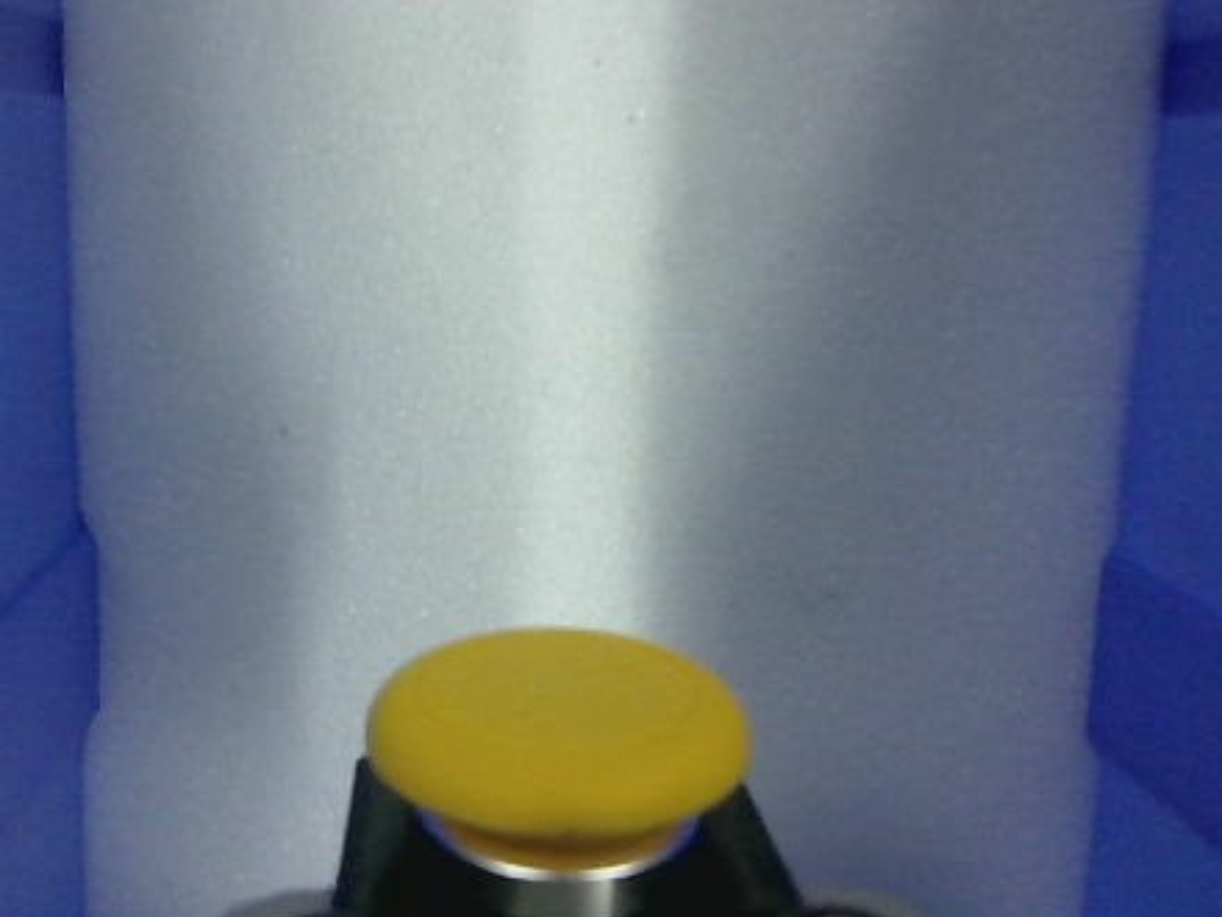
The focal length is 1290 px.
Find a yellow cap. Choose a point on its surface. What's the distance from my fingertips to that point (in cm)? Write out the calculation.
Where the fingertips would meet: pixel (544, 837), depth ≈ 16.0 cm
Yellow cap: pixel (559, 746), depth ≈ 13.8 cm
Ahead = object depth − fingertip depth = 13.8 − 16.0 = -2.2 cm
Right of the fingertips ≈ 0.0 cm
Down from the fingertips ≈ -1.8 cm
Straight-line distance = √(ahead² + right² + down²) = √((-2.2)² + 0.0² + (-1.8)²) = 2.8 cm
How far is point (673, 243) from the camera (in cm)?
21.0
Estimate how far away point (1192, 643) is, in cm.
19.1
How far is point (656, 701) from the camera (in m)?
0.15
